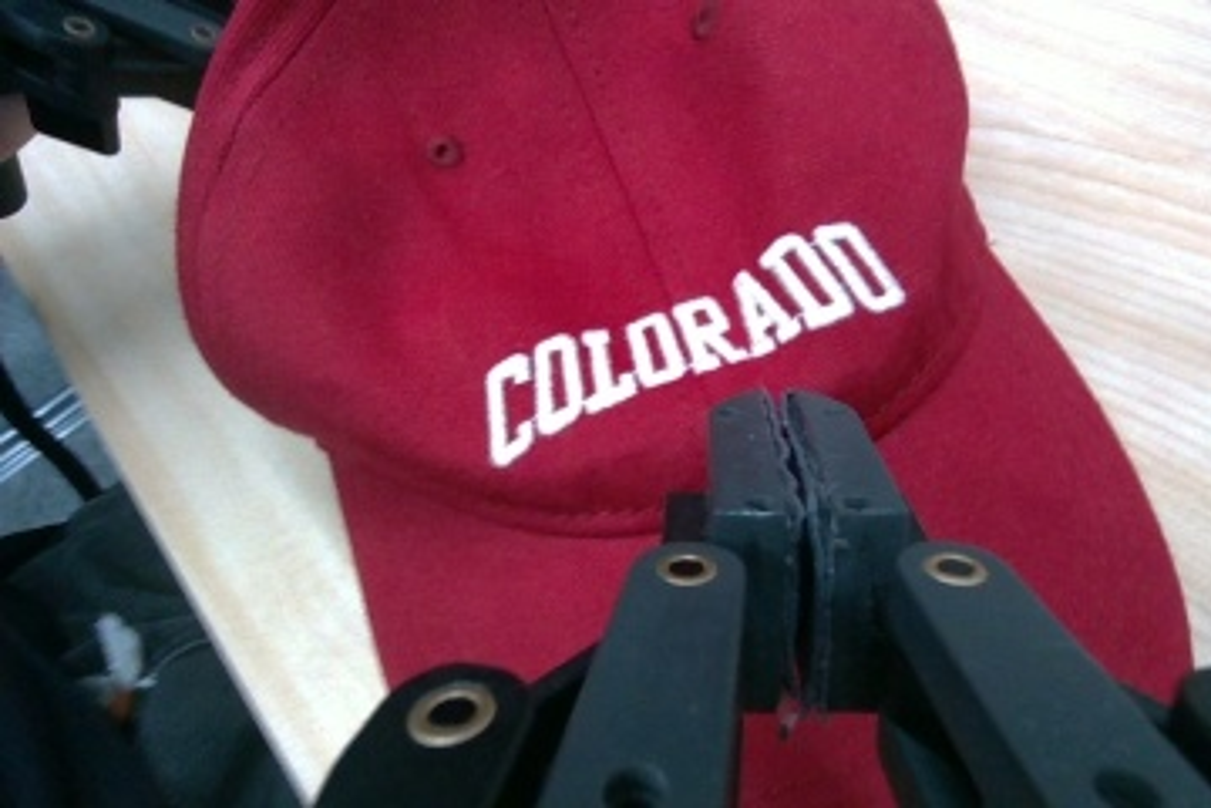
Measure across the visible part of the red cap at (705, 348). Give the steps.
Real size ≈ 18.1 cm
Edge pixels: (203, 348), (1057, 348)
Size in the image = 1057 - 203 = 854 px
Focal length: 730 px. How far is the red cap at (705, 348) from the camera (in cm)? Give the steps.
Distance = focal length · real size / size in the image = 730 · 18.1 / 854 = 15.5 cm
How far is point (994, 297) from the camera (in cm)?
17.9
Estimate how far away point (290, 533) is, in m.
0.189
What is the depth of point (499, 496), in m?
0.129
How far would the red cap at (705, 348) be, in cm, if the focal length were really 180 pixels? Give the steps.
Distance = focal length · real size / size in the image = 180 · 18.1 / 854 = 3.8 cm
